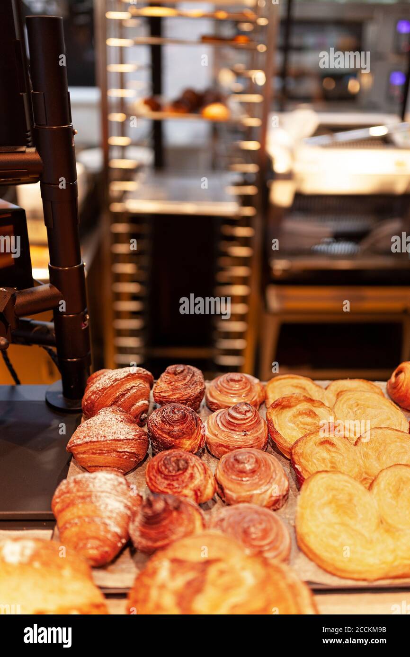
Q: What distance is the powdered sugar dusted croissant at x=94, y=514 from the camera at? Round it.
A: 68 cm
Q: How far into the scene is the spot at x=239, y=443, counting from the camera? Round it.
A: 79 cm
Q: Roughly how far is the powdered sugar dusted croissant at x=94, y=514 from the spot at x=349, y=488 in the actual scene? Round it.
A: 24 cm
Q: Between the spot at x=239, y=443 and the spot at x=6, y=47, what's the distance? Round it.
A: 47 cm
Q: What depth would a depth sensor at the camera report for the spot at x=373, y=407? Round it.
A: 86 cm
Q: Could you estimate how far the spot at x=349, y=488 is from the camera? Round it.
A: 71 cm
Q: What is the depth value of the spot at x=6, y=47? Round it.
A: 75 cm
